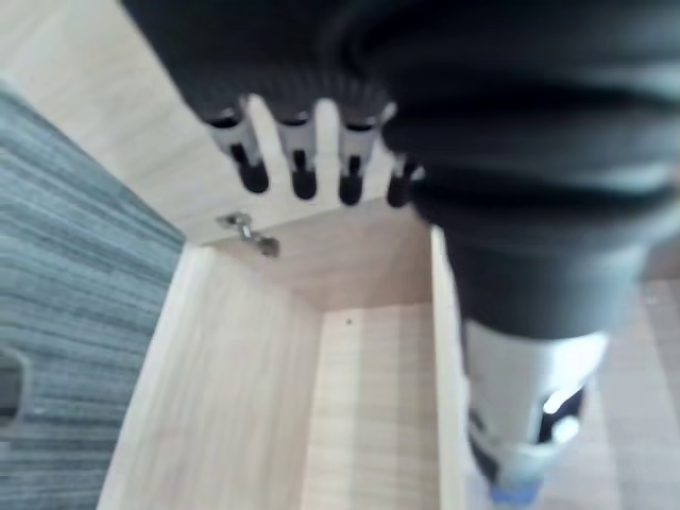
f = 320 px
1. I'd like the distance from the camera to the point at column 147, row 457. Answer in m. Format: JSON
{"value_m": 0.409}
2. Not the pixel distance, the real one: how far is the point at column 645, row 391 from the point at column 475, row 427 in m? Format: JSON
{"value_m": 0.553}
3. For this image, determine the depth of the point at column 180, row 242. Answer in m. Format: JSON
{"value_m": 0.564}
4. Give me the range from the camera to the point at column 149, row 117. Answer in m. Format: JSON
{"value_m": 0.345}
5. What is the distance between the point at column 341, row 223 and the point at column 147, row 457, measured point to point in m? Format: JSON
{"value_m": 0.391}
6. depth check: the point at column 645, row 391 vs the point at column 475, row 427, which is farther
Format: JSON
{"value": "point at column 645, row 391"}
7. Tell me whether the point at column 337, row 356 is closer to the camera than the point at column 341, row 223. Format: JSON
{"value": false}
